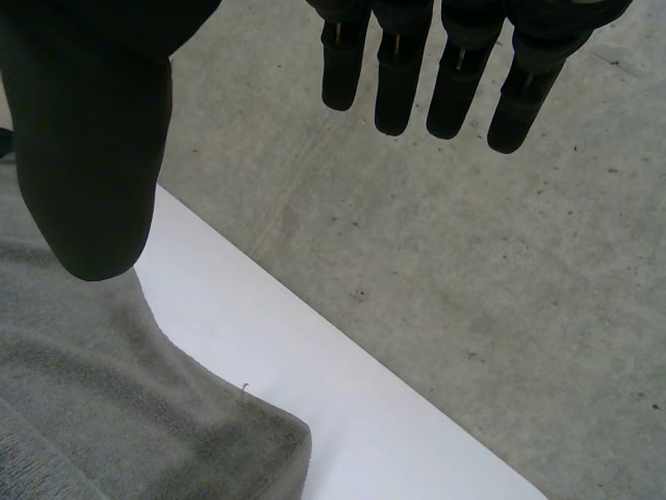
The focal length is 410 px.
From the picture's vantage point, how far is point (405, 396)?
0.644 metres

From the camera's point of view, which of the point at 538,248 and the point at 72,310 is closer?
the point at 72,310

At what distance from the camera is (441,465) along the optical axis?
0.529 m

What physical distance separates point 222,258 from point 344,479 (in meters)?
0.402

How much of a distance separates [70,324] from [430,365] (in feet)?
1.705

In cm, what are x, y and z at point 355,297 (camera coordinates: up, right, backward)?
(-8.7, 4.5, -70.9)

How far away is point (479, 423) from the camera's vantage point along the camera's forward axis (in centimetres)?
65.7

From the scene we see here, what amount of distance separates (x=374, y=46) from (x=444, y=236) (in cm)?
33.1

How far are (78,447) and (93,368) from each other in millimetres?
76

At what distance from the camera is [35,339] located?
341 millimetres

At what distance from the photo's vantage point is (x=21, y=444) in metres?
0.268

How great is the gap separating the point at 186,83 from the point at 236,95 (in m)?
0.115

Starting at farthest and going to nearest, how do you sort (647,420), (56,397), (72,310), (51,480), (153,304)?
(647,420)
(153,304)
(72,310)
(56,397)
(51,480)

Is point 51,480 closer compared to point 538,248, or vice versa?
point 51,480

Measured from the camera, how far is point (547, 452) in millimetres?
627

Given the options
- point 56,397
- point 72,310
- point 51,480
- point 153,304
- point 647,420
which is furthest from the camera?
point 647,420

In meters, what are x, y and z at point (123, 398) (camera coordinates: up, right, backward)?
(-0.127, -0.172, -0.340)

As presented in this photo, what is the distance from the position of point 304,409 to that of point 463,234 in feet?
1.185

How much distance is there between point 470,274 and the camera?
64.4 centimetres

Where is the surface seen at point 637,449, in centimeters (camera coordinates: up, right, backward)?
(-29.2, 44.4, -58.6)

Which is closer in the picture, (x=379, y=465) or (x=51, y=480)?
(x=51, y=480)

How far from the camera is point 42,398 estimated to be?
0.301 meters

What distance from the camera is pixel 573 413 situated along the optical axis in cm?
61.0
